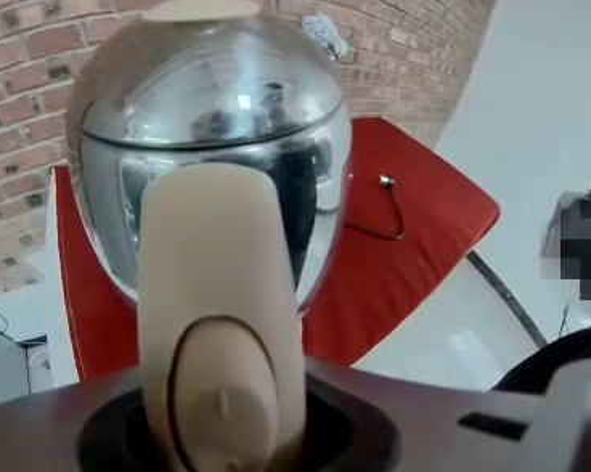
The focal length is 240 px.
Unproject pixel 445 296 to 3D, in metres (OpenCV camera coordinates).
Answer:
(0.926, 0.361, 1.432)

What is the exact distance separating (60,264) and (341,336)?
44.2cm

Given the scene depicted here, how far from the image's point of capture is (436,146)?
175.5 cm

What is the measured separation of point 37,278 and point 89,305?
618 millimetres

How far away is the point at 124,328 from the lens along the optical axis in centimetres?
24.8

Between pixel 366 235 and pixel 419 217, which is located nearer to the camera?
pixel 366 235

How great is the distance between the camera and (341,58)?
695mm

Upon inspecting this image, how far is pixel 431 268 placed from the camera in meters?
0.472

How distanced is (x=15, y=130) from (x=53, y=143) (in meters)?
0.092

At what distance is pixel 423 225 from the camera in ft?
1.827

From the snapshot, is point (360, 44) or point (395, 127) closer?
point (360, 44)

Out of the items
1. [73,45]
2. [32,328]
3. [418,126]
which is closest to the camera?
[73,45]

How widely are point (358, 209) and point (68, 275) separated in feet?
1.832

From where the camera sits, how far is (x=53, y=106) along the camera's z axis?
0.294 meters

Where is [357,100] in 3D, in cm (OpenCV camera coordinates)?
(25.7, -51.3, 87.9)

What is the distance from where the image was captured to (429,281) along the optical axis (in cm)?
45.0

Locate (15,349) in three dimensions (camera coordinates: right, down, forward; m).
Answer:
(-1.058, 0.485, 0.496)

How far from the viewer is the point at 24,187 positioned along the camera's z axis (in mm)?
338

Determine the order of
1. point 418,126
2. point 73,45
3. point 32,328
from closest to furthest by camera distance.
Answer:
1. point 73,45
2. point 32,328
3. point 418,126

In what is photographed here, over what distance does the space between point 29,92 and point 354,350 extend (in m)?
0.734

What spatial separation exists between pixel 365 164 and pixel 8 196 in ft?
3.120

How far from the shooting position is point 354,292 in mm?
389

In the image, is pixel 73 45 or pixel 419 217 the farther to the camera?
pixel 419 217
